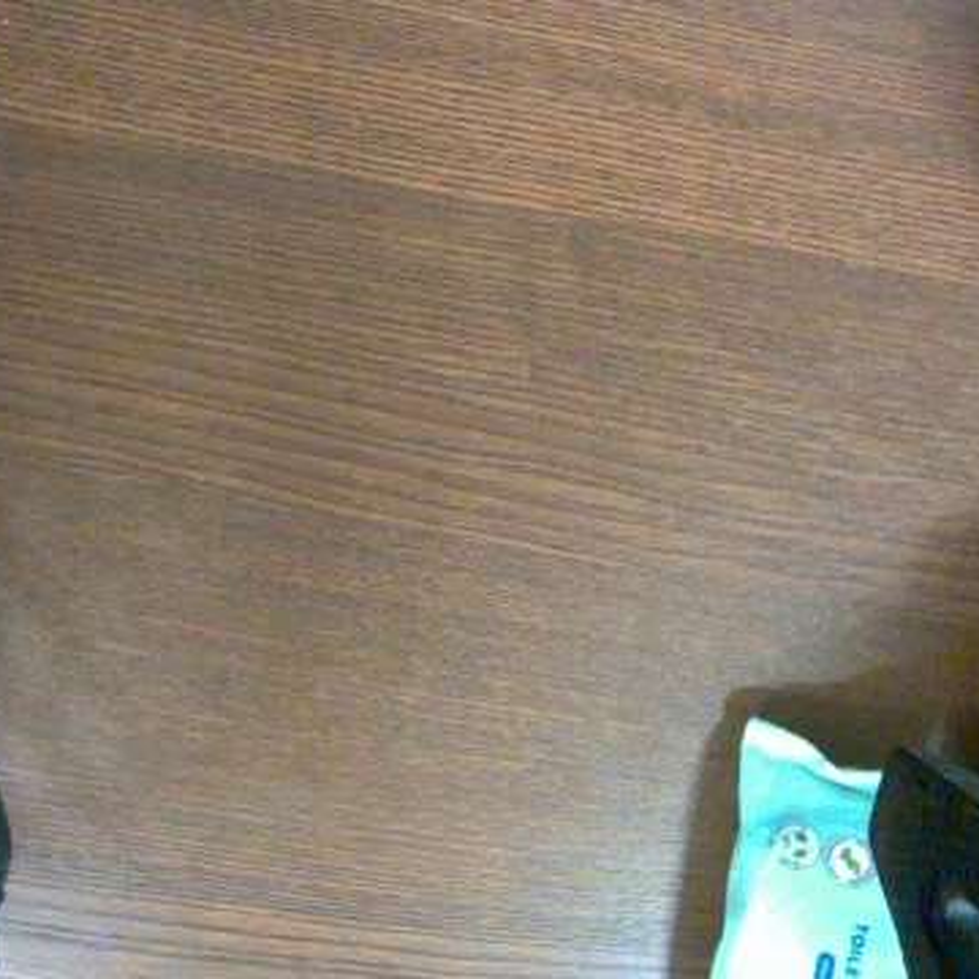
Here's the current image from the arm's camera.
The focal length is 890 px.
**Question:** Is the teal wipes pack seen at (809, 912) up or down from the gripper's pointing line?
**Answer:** down

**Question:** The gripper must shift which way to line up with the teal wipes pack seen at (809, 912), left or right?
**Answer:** right

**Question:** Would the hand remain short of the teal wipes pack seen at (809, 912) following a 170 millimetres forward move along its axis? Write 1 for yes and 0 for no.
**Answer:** 0

